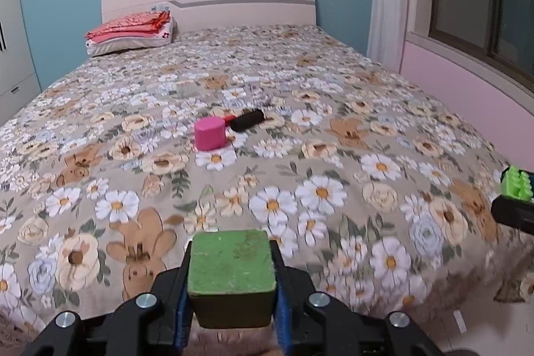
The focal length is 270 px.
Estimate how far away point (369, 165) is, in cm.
45.9
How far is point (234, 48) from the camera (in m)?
1.332
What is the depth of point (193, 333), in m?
0.310
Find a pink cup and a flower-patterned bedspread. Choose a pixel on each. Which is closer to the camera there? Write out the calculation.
Pink cup: at (209, 129), depth: about 51.6 cm
Flower-patterned bedspread: at (373, 187), depth: about 41.0 cm
Depths: 41.0 < 51.6
Closer to the camera: flower-patterned bedspread
